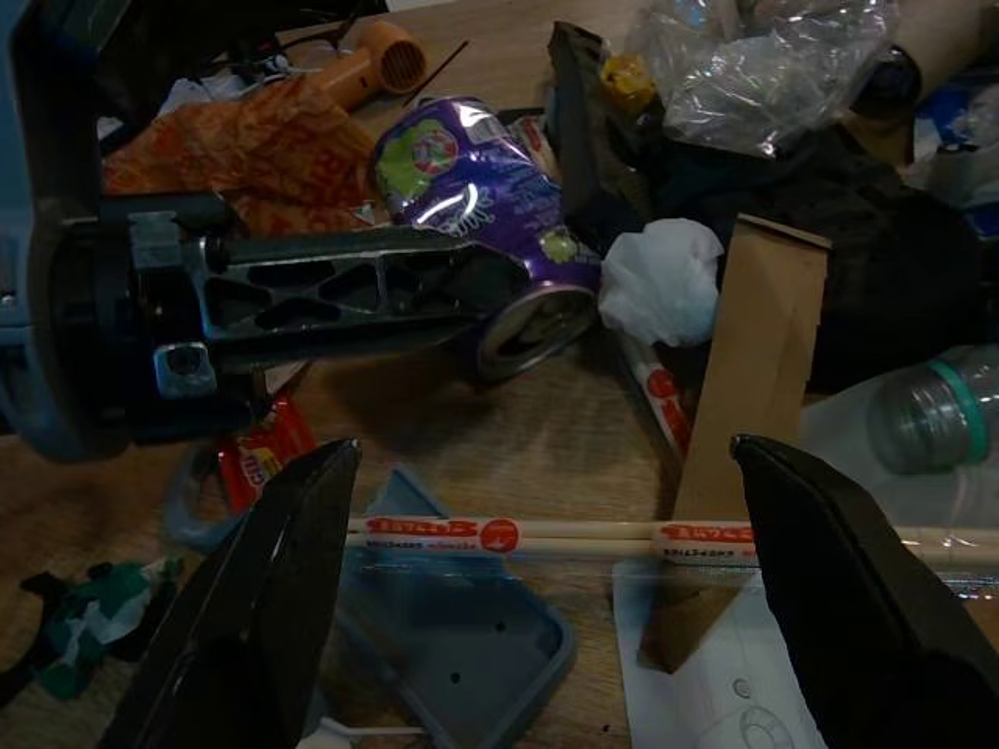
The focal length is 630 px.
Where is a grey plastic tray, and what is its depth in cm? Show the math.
Position in the image: (455, 632)
Edges: (364, 549), (533, 715)
Size in pixels = √((533 − 364)² + (715 − 549)²) = 237 px
Actual size ≈ 6.3 cm
Distance = focal length × actual size ÷ size in pixels = 630 × 6.3 ÷ 237 = 16.7 cm
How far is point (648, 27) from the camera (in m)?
0.249
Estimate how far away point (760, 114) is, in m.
0.205
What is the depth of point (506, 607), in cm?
17.4
